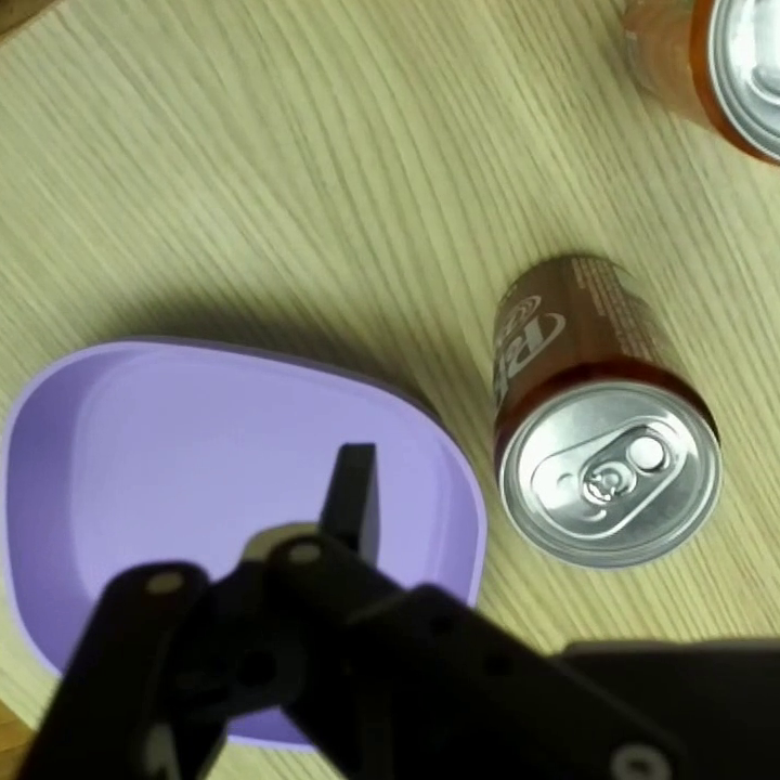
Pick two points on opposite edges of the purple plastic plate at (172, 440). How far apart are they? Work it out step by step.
Real span ≈ 17.7 cm
Edges: (2, 521), (456, 446)
Apparent span = √((456 - 2)² + (521 - 446)²) = 460 px
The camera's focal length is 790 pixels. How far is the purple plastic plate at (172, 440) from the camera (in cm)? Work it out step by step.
Distance = focal length · real span / apparent span = 790 · 17.7 / 460 = 30.4 cm
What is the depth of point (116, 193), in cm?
27.7
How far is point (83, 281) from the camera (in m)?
0.29
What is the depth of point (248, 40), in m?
0.25
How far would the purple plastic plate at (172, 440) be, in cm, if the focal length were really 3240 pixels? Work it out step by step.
Distance = focal length · real span / apparent span = 3240 · 17.7 / 460 = 124.7 cm
